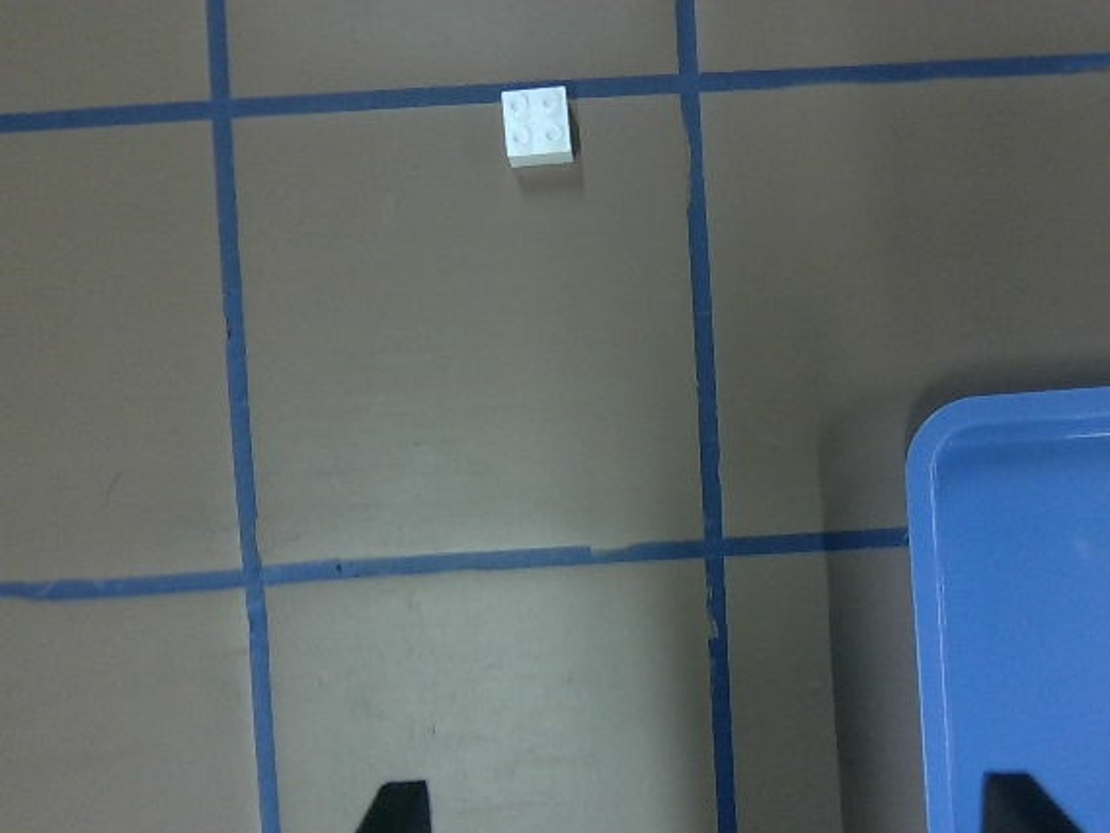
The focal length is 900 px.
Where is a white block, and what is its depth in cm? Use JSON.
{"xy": [535, 112], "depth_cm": 45.2}
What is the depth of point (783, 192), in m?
0.470
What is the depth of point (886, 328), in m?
0.472
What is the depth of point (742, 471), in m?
0.476
